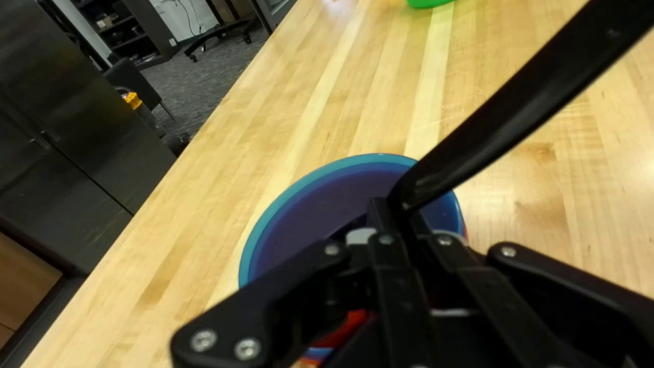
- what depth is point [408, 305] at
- Approximately 8.8 centimetres
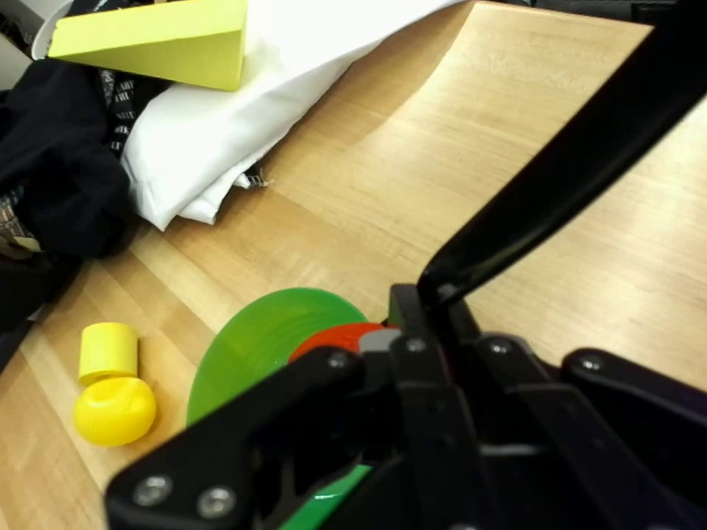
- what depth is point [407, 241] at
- Approximately 32.1 centimetres
